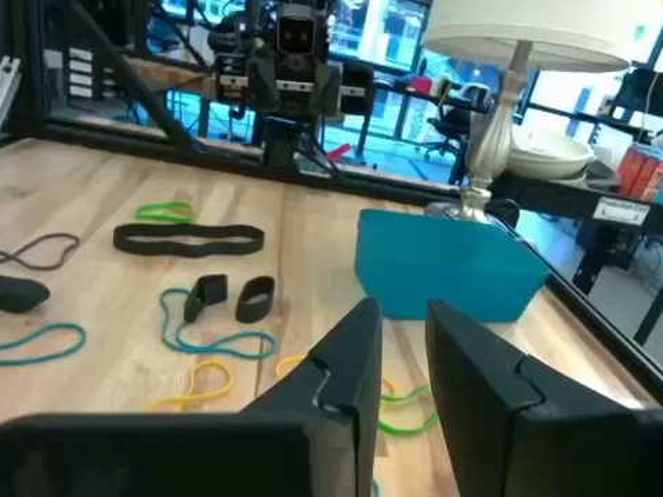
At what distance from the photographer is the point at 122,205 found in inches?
21.45

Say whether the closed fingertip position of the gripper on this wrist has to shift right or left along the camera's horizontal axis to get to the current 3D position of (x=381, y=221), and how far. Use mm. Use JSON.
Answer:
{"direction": "right", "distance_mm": 38}

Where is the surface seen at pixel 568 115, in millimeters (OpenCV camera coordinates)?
(2267, -1277, 4102)

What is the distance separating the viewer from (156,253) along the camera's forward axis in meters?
0.46

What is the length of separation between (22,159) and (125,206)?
18.4 centimetres

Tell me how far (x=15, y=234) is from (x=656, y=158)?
158.4 centimetres

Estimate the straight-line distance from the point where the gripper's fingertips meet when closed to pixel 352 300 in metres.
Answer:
0.34

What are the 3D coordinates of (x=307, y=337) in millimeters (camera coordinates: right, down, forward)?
(-19, 74, 381)

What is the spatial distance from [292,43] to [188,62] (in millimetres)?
1345

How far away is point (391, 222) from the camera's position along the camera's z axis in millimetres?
512

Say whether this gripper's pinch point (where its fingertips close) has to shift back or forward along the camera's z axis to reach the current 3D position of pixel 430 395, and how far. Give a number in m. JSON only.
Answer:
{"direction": "forward", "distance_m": 0.235}

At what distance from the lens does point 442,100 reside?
4.54 metres

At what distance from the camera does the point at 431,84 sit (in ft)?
15.04

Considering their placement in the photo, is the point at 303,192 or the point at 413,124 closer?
the point at 303,192

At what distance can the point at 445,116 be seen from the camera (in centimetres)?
473.3

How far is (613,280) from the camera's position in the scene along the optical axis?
2773mm

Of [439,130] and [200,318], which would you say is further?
[439,130]

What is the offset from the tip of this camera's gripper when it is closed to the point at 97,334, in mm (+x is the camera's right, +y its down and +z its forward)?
(-187, 44, 230)

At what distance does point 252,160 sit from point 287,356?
460mm

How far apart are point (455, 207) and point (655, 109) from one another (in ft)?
12.64

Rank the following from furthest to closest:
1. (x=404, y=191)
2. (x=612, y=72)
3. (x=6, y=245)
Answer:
(x=404, y=191) > (x=612, y=72) > (x=6, y=245)

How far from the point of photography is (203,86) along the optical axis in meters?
1.62

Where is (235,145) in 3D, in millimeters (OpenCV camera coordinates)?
(-169, -184, 819)

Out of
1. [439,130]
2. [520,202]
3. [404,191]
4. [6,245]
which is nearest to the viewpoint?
[6,245]

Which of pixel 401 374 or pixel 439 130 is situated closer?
pixel 401 374

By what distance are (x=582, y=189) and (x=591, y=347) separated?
1002 mm

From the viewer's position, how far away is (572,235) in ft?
9.97
